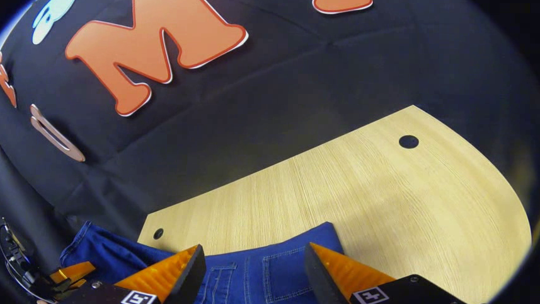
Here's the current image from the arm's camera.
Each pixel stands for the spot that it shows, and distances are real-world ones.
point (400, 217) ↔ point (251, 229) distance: 32.7 cm
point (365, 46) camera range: 36.6 cm
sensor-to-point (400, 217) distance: 29.3 cm
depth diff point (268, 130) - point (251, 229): 6.6 cm
